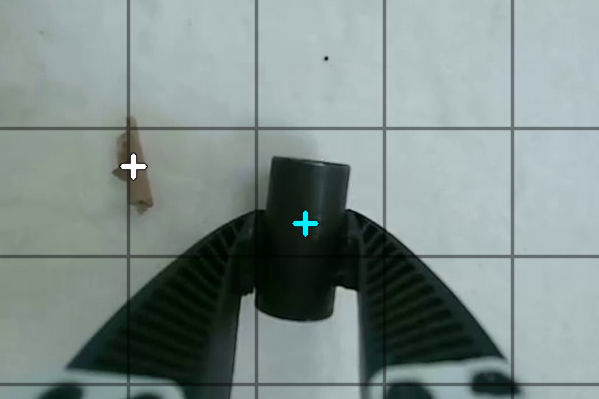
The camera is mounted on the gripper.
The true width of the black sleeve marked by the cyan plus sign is 0.7 in.
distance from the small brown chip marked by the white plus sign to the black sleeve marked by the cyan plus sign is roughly 1.7 in
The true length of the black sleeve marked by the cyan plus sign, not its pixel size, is 1.4 in.
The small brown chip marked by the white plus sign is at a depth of 4.8 in.
